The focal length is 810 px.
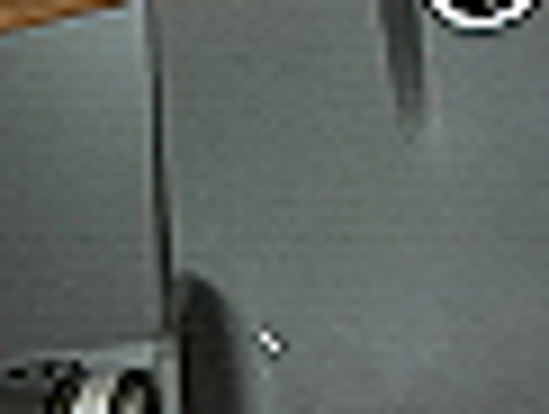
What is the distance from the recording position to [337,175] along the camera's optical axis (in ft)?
1.417

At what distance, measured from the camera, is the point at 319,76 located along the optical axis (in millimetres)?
448

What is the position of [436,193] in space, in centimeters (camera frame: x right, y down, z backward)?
(7.7, -0.6, -42.4)

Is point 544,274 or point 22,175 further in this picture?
point 22,175

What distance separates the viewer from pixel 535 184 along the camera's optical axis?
1.377ft

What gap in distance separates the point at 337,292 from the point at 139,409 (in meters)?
0.128

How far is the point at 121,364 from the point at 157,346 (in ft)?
0.131

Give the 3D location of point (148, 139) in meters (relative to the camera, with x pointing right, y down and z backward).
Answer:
(-0.076, -0.041, -0.487)

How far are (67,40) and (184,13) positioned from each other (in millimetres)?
100

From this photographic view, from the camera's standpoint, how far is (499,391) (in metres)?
0.396

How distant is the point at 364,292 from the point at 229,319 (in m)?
0.068

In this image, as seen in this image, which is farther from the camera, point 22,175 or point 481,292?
point 22,175

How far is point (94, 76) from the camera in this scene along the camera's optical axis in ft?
1.685

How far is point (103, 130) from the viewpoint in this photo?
1.634 ft

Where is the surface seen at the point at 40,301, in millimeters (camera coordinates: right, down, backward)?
(-138, 56, -466)

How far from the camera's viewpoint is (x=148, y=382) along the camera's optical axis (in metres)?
0.347

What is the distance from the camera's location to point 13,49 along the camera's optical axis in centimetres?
53.4

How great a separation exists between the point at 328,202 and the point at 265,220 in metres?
0.033

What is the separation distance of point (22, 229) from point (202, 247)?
0.433 feet

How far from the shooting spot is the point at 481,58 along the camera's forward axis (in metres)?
0.436

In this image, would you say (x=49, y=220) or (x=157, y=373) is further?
(x=49, y=220)
